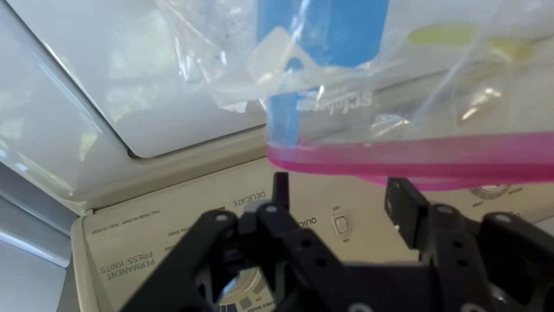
1. Camera distance of the control panel seen at (363,234) (millimetres)?
313
2. Of the surface at (30,198) and the surface at (404,268), which is a longer way from the camera?
surface at (30,198)
3. how far away is the control panel seen at (363,234) from the surface at (452,76)
I need it in millimetres.
189
4. What distance separates the surface at (281,232) from the camera (millimetres)?
103
5. Depth estimate for the surface at (477,121), please. I need it in millimetres.
332
6. Compute the depth of the surface at (263,157) in camera coordinates. I need it in millimetres.
345
